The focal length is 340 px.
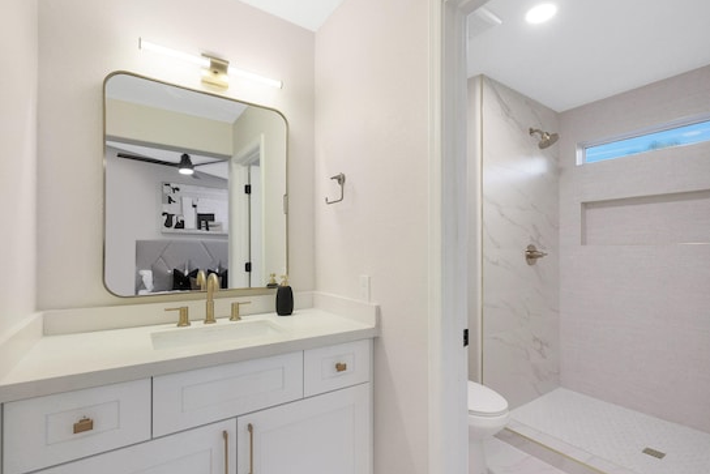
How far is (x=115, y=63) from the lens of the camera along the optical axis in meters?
1.54

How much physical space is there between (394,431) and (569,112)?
2.94 metres

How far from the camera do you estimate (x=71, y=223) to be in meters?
1.43

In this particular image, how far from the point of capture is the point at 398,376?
131 cm

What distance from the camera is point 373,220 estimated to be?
148 centimetres

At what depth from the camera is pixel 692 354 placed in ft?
7.04

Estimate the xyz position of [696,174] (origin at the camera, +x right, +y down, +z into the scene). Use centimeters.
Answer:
(230, -42, 218)

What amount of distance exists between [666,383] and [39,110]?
12.5 ft

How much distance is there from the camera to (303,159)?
198cm

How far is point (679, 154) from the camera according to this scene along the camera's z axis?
7.42 feet

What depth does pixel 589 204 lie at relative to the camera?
9.07 feet

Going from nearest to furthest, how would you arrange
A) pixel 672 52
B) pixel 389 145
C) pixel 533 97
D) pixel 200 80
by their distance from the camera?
pixel 389 145 → pixel 200 80 → pixel 672 52 → pixel 533 97

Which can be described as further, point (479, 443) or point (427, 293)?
point (479, 443)

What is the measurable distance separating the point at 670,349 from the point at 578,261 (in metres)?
0.85

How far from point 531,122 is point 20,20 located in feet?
9.55

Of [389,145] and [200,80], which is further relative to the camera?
[200,80]

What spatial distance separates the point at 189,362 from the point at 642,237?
9.93 feet

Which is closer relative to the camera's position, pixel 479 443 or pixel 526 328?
pixel 479 443

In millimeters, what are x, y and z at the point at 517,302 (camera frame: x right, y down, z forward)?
(1246, 503, 2511)

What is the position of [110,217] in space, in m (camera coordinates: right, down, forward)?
(-1.01, -0.08, 1.49)

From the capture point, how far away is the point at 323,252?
6.22ft

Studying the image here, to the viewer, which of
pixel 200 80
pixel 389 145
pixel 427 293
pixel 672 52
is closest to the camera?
pixel 427 293

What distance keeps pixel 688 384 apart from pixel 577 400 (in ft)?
2.40
